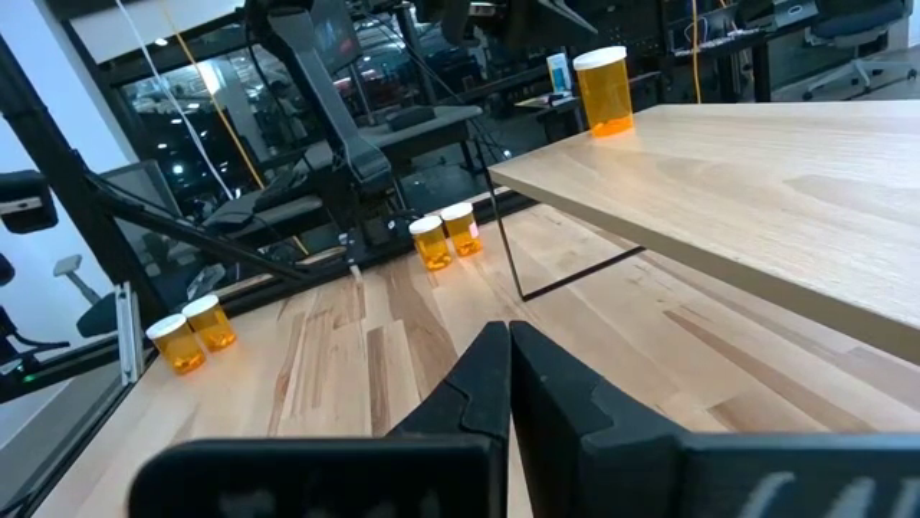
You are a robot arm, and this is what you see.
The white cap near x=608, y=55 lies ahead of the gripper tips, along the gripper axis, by 341 mm.
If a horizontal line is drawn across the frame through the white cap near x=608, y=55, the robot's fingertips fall below it.
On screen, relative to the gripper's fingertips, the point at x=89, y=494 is lower.
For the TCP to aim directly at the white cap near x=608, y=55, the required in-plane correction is 109 mm right and 79 mm up.
